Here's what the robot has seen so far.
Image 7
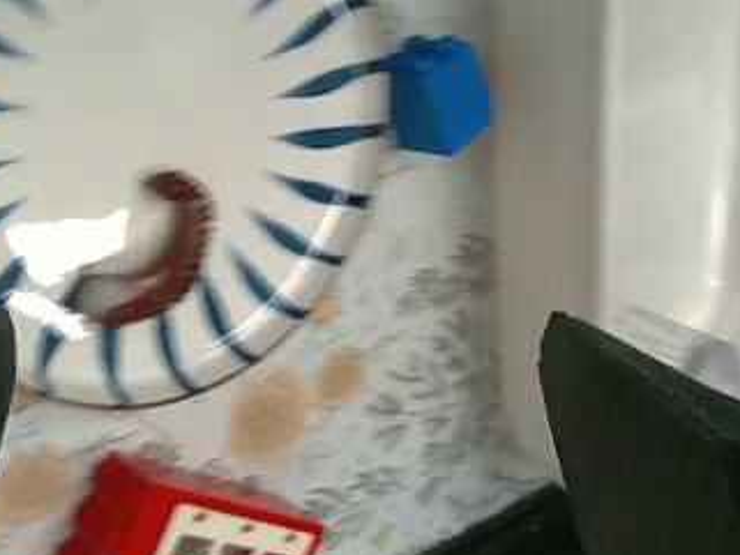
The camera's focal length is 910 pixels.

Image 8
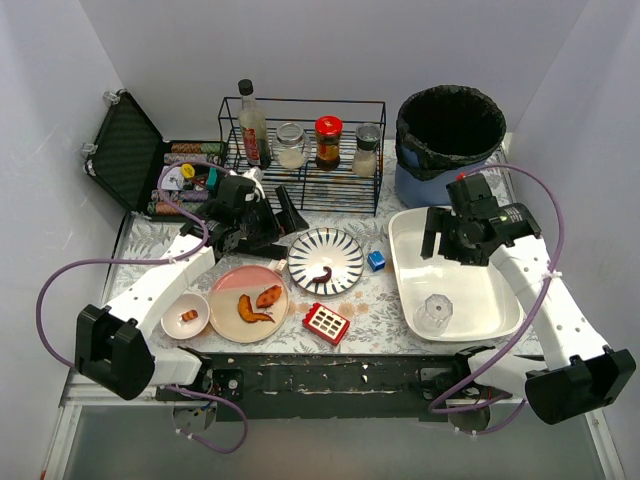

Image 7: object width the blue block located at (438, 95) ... 4.4 cm
